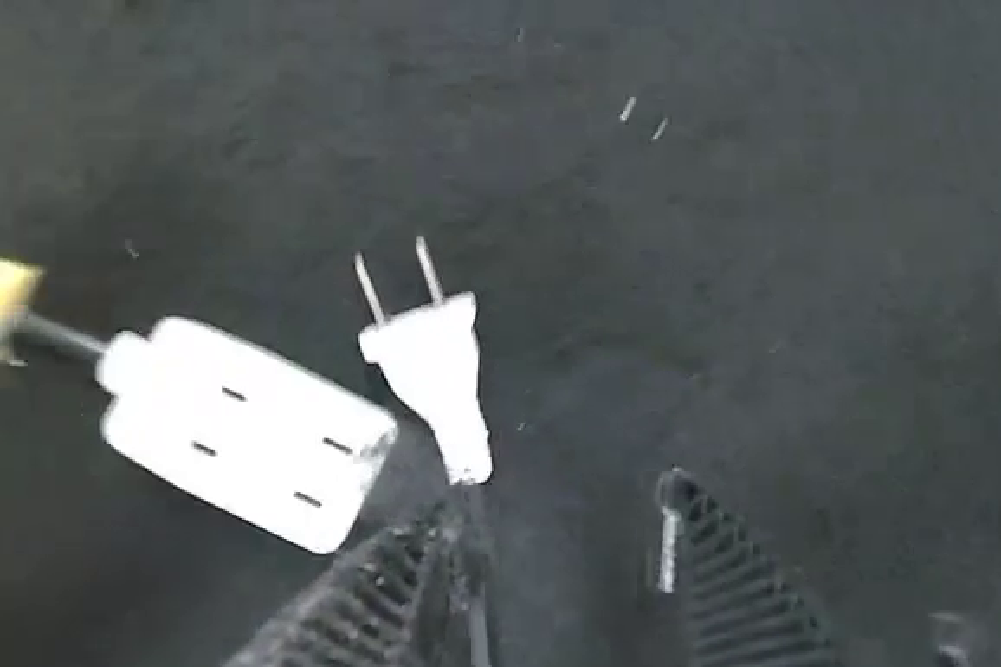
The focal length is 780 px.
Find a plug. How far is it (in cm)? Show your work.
Location: (425, 350)
Opposite edges: (380, 366), (479, 356)
Size in the image = √((479 - 380)² + (366 - 356)²) = 100 px
Actual size ≈ 2.2 cm
Distance = focal length · actual size / size in the image = 780 · 2.2 / 100 = 17.2 cm
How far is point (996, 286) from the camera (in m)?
0.194
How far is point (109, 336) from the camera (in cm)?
16.5
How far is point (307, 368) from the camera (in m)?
0.171
